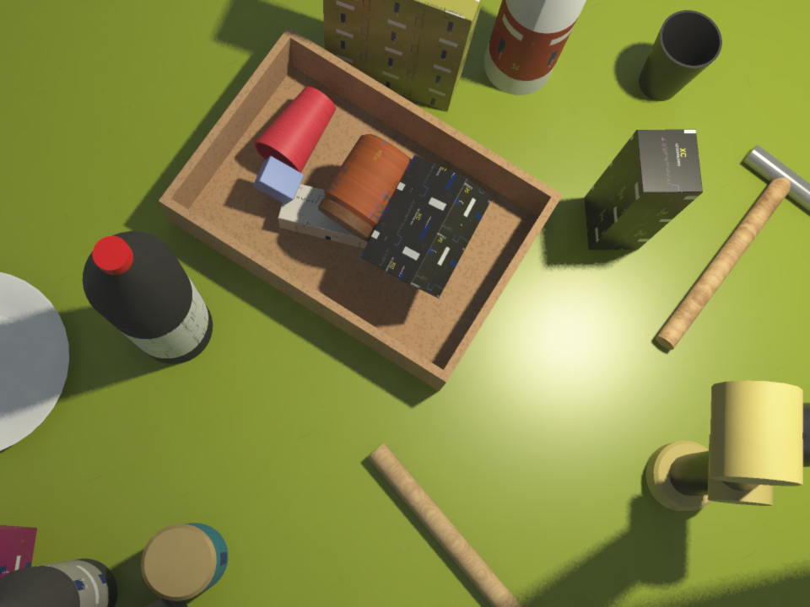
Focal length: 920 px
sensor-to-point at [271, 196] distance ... 111.3 cm.
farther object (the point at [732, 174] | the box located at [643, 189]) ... The point at [732, 174].
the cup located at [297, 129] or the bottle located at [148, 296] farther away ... The cup.
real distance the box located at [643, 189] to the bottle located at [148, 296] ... 49.5 cm.
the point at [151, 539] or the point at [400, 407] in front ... The point at [151, 539].
